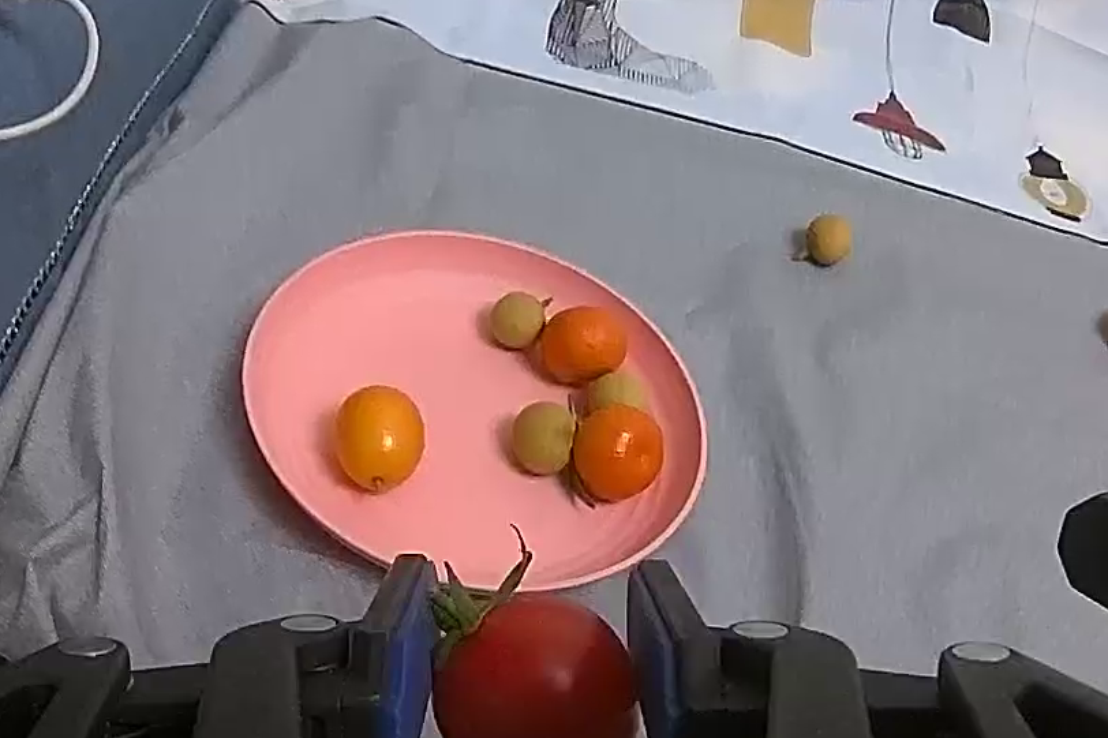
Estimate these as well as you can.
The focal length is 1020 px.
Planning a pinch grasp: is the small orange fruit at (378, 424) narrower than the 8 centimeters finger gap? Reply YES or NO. YES
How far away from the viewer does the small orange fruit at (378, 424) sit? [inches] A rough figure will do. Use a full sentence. The small orange fruit at (378, 424) appears at a camera distance of 15 inches.
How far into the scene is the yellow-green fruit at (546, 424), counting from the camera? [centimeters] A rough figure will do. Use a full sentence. The yellow-green fruit at (546, 424) sits 41 centimeters from the camera.
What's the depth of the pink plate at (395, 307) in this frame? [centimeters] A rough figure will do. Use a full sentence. The distance from the camera to the pink plate at (395, 307) is 46 centimeters.
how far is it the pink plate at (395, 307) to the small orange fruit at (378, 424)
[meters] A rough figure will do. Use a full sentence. Going straight from the pink plate at (395, 307) to the small orange fruit at (378, 424) covers 0.10 meters.
